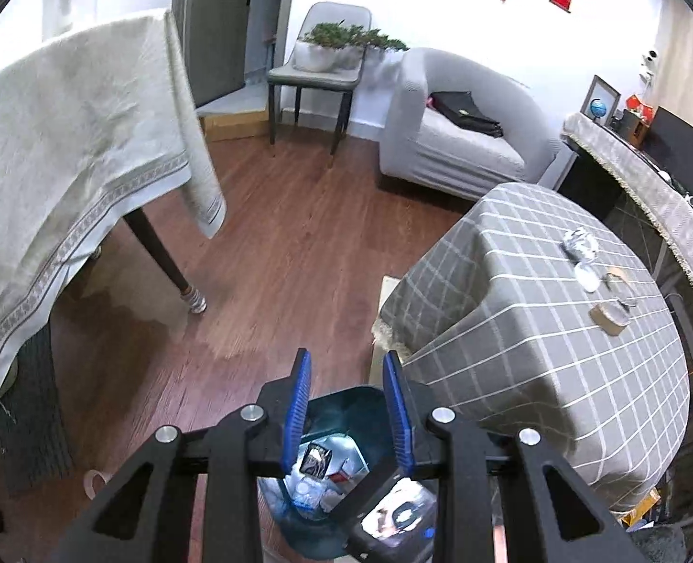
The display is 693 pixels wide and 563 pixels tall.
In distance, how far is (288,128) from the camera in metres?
1.579

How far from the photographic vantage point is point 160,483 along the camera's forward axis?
44mm

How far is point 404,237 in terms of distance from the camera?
107.2 centimetres

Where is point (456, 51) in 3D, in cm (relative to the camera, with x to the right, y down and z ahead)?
(58.7, -123.5, 113.1)

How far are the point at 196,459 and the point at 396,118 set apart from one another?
1.154 meters

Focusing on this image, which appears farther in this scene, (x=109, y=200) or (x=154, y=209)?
(x=154, y=209)

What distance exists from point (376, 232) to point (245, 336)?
0.603 meters

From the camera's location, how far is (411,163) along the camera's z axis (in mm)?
1088

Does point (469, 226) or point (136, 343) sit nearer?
point (469, 226)

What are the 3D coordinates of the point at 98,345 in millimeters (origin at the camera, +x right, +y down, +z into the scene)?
(-707, 182, 599)

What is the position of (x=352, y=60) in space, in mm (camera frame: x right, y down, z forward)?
(32, -1109, 1172)

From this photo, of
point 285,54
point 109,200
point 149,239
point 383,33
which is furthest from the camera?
point 285,54

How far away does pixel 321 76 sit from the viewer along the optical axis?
1066 millimetres

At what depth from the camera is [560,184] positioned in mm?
1271

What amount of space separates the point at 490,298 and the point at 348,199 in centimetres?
101.2

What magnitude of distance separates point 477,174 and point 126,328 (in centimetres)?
134.9

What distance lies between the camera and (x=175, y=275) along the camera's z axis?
61.7 cm

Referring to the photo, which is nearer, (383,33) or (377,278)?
(377,278)

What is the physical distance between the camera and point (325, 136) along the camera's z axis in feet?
5.130

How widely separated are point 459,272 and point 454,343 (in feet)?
0.315

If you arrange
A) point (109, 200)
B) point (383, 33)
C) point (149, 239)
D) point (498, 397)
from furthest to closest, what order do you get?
point (383, 33) → point (149, 239) → point (109, 200) → point (498, 397)

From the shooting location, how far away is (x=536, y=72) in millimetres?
1065

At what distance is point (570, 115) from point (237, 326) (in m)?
2.027
